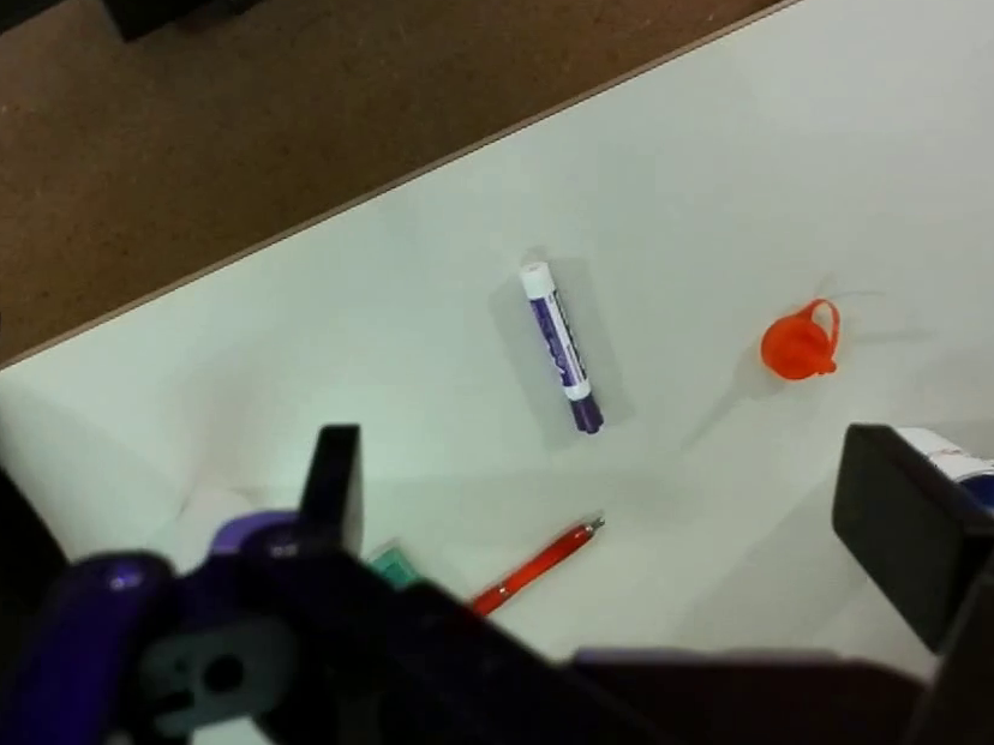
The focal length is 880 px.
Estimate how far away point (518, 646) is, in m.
0.089
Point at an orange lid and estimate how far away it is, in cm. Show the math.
Pixel: (795, 342)
Edge pixels: (800, 310), (800, 379)
Span in pixels = 379 − 310 = 69 px
True span ≈ 4.6 cm
Depth = focal length × true span ÷ span in pixels = 880 × 4.6 ÷ 69 = 58.7 cm
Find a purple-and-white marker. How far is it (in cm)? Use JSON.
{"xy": [539, 286], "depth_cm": 54.8}
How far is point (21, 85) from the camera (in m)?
1.174
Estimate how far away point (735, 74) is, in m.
0.538
